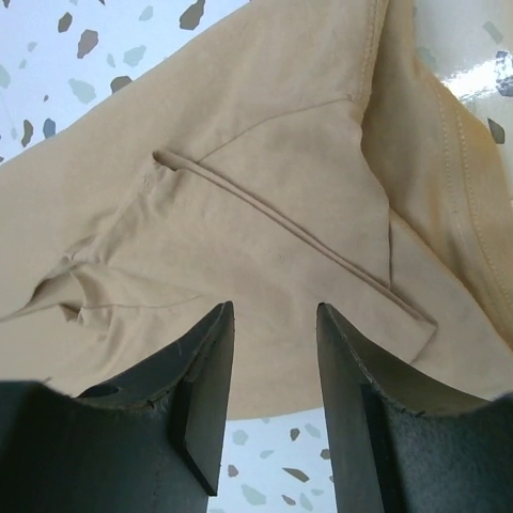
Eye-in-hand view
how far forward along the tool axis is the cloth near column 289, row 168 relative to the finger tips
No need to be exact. Roughly 10 cm
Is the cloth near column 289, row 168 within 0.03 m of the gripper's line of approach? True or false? True
